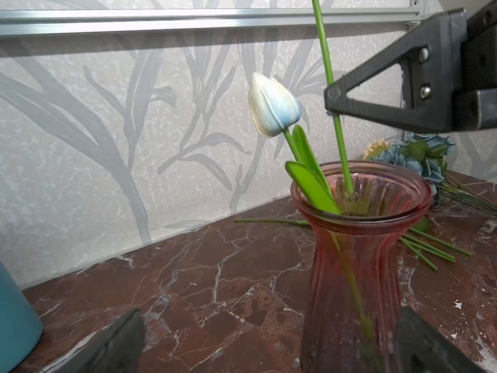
### Which half of the photo could be discarded by mistake without losing the vase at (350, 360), right or left? Return JSON.
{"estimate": "left"}

### Would packing the vase away shrink the tally of items left of the gripper in the camera's view? Return JSON.
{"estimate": "no"}

